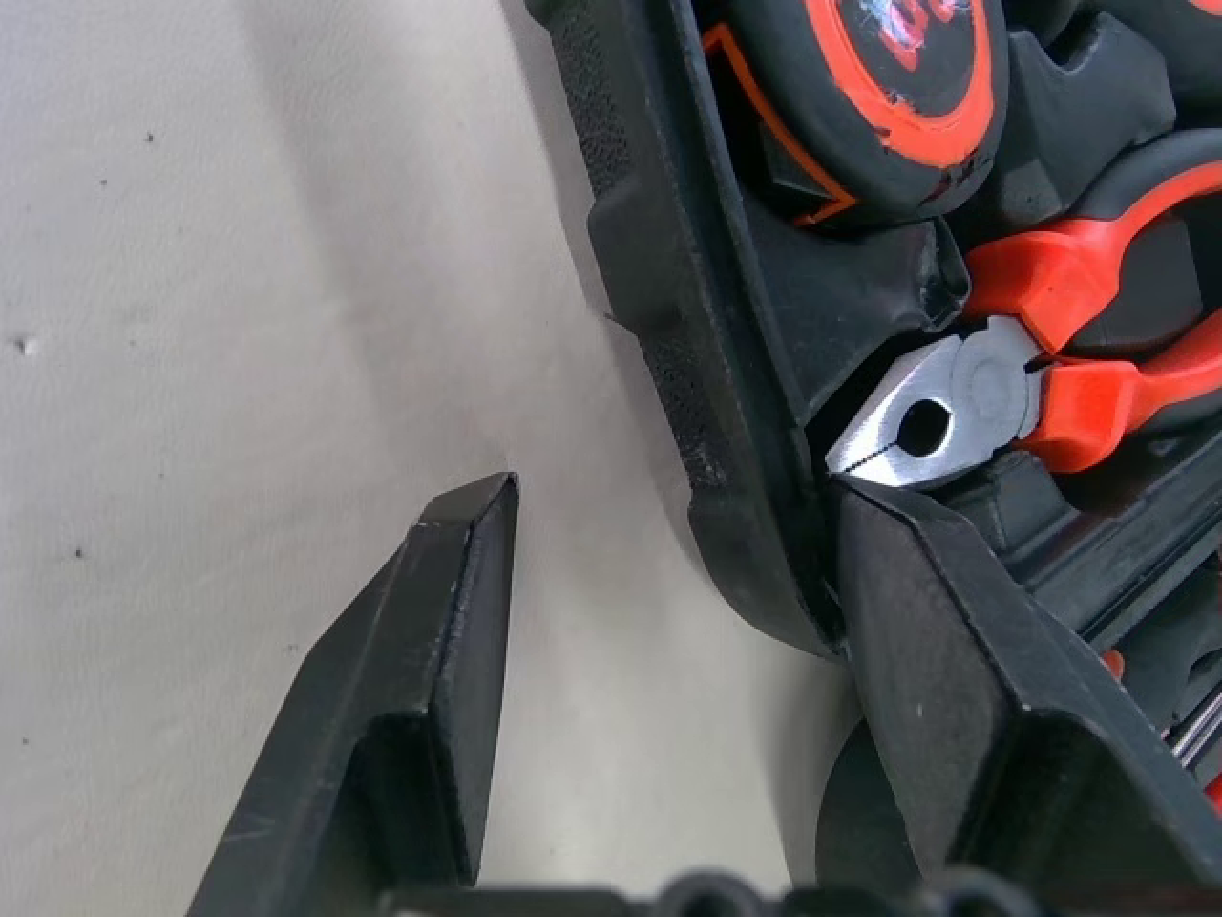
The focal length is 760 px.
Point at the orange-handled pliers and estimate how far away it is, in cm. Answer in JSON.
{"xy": [957, 400], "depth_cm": 11.1}
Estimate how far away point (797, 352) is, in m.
0.097
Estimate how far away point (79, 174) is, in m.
0.080
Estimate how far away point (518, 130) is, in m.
0.103
